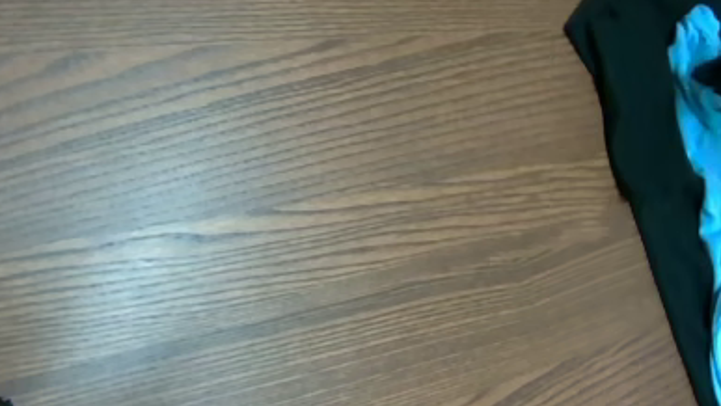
Judging by eye, pixel (593, 328) is 0.53 meters from the camera.
Checking pixel (90, 293) against pixel (625, 189), the farther from the camera turns out to be pixel (625, 189).
From the lens, pixel (662, 295) is about 0.57 meters away.
